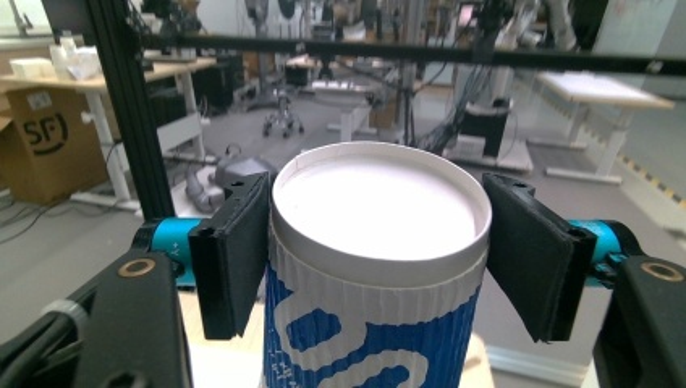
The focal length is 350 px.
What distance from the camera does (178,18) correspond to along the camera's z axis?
97.5 cm

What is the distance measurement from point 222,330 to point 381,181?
0.06 meters

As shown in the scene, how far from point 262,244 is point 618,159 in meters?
3.68

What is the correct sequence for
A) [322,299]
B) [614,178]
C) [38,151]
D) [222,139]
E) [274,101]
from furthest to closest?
[274,101], [222,139], [614,178], [38,151], [322,299]

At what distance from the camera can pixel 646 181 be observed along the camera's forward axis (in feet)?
8.29

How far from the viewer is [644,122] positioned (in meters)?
3.93

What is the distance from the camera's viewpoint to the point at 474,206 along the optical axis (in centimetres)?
9.8

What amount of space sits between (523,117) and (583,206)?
1981 millimetres

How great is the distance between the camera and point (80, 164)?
213.2 cm

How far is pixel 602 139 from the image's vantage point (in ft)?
9.09

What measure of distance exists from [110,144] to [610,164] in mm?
3202

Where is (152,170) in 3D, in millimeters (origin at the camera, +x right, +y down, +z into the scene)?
(-650, -78, 1193)

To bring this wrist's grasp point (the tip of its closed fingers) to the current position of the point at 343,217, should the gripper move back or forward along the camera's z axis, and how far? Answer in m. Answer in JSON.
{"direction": "back", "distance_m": 0.022}

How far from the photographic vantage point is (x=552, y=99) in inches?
168.01

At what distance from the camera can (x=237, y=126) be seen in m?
3.38

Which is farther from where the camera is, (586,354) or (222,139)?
(222,139)

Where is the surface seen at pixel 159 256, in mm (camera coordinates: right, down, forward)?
(-38, 13, 71)

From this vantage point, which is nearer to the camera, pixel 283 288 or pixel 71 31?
pixel 283 288

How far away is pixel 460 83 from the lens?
2.93 metres

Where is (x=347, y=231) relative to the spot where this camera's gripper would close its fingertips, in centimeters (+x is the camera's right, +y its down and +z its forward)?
(-0.9, 0.2, -2.7)

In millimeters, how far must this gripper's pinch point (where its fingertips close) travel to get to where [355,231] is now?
28

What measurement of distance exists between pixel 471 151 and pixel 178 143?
81.58 inches

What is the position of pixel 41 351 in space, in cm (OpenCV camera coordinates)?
(-5.1, 2.7, 5.9)

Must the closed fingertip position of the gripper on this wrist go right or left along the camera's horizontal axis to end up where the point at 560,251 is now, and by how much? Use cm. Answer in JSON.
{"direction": "right", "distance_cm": 3.4}

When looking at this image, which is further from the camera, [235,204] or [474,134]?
[474,134]

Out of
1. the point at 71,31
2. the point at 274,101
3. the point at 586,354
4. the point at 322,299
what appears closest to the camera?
the point at 322,299

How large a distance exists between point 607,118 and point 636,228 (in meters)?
1.07
